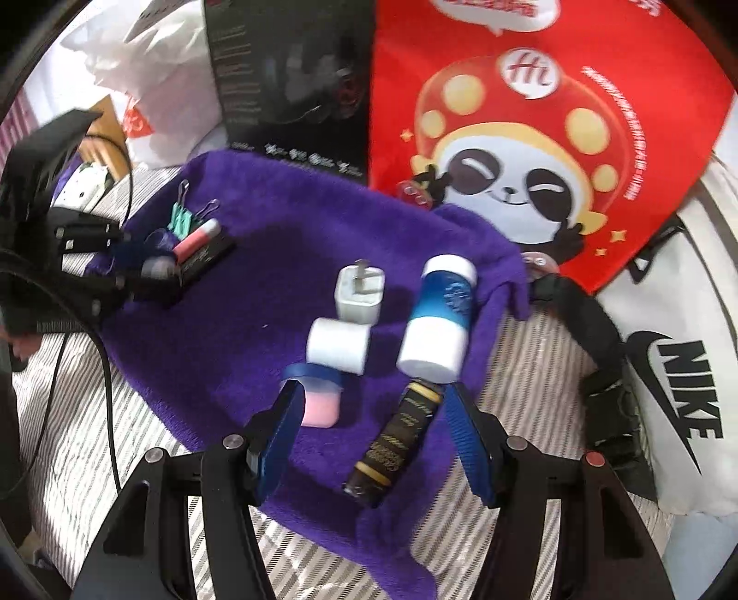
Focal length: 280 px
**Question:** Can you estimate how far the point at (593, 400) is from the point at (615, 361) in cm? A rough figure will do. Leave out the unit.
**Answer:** 3

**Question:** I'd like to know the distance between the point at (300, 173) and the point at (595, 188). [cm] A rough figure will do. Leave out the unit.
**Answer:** 23

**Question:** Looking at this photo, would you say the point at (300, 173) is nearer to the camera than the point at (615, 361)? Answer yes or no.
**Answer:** no

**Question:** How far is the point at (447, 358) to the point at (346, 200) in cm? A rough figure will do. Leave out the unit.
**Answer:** 14

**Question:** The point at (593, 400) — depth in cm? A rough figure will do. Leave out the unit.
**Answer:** 15

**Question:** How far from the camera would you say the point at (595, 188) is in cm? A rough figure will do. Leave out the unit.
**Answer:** 13

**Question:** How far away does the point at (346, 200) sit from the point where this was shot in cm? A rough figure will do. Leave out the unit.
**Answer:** 21

